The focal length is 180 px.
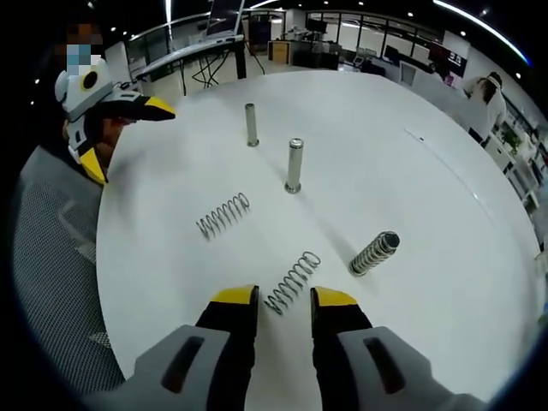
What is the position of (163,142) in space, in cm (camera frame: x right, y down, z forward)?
(-20.3, -11.5, 24.9)

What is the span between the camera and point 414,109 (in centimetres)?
41.3

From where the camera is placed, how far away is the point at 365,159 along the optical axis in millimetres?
222

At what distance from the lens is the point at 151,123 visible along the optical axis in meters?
0.30

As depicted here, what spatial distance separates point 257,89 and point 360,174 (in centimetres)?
34.7

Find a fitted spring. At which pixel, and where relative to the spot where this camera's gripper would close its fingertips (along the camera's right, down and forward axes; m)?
[375,253], offset (0.057, -0.034, -0.022)

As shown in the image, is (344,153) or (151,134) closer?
(344,153)

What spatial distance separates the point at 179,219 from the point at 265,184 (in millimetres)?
98

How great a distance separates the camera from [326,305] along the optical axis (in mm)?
81

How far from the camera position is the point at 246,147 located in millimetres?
229

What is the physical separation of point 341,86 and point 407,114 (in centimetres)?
21.4

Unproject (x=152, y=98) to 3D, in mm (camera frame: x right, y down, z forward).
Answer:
(-160, -138, 152)

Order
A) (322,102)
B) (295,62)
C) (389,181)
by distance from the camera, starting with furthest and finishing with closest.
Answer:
(295,62)
(322,102)
(389,181)

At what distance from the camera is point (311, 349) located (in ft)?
0.33

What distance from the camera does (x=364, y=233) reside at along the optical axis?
0.16 m

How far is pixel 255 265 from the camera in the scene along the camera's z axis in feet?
0.46

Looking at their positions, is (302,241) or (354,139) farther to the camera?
(354,139)

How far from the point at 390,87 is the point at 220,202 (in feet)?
2.69
